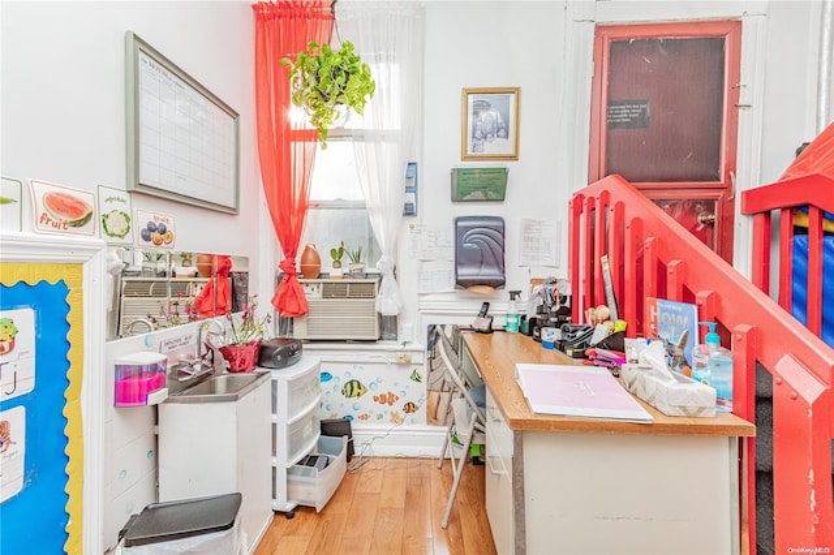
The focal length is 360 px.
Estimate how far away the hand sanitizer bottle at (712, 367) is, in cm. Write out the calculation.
Edge pixels: (716, 324), (716, 408)
Physical size ≈ 24.1 cm
Size in the image = 408 − 324 = 84 px
Distance = focal length × physical size ÷ size in the image = 360 × 24.1 ÷ 84 = 103.3 cm
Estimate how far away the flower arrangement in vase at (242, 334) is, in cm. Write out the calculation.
Edge pixels: (256, 295), (234, 372)
Physical size ≈ 40.6 cm
Size in the image = √((256 − 234)² + (372 − 295)²) = 80 px
Distance = focal length × physical size ÷ size in the image = 360 × 40.6 ÷ 80 = 182.7 cm
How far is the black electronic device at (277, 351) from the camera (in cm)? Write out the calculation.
Edge pixels: (259, 353), (302, 353)
Physical size ≈ 22.4 cm
Size in the image = 302 − 259 = 43 px
Distance = focal length × physical size ÷ size in the image = 360 × 22.4 ÷ 43 = 187.5 cm
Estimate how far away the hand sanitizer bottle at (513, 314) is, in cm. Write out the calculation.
Edge pixels: (516, 290), (511, 332)
Physical size ≈ 25.0 cm
Size in the image = √((516 − 511)² + (332 − 290)²) = 42 px
Distance = focal length × physical size ÷ size in the image = 360 × 25.0 ÷ 42 = 214.3 cm
